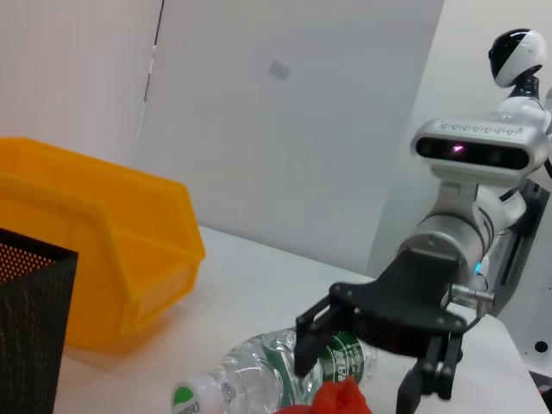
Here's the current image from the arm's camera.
### The point at (287, 256) — depth?
A) 19.8 cm B) 39.2 cm C) 77.4 cm
C) 77.4 cm

### How distant is the point at (541, 291) from the point at (287, 256)?
A) 86.8 cm B) 144.5 cm
B) 144.5 cm

### Estimate the distance between the camera and the point at (288, 127).
A) 152.1 cm B) 79.7 cm C) 554.5 cm D) 290.4 cm
B) 79.7 cm

### Does the point at (451, 89) or the point at (541, 291) sit farther from the camera?
A) the point at (451, 89) B) the point at (541, 291)
A) the point at (451, 89)

### dist the point at (288, 127) to the point at (375, 133)?
A) 28.1 cm B) 60.7 cm C) 131.4 cm D) 13.0 cm
D) 13.0 cm

### Need depth of the point at (59, 234) from the camera.
A) 66.8 cm B) 38.2 cm
B) 38.2 cm

### Is the point at (197, 365) farther from the camera than the point at (375, 133)?
A) Yes B) No
B) No

### How far apart, point to point, are the point at (451, 89) and the point at (59, 234)?
A) 78.2 cm B) 131.9 cm C) 222.5 cm
C) 222.5 cm

